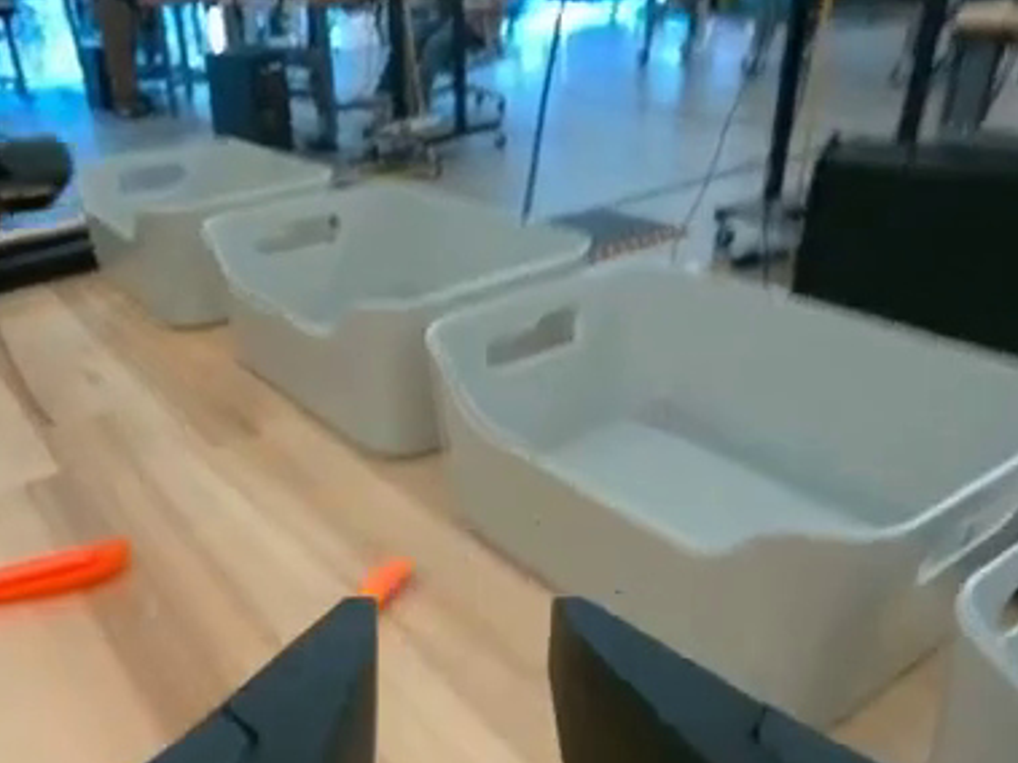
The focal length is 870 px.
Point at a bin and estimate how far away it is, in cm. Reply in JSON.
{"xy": [742, 458], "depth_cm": 39.1}
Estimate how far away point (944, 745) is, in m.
0.207
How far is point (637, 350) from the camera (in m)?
0.416
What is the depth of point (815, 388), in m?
0.352
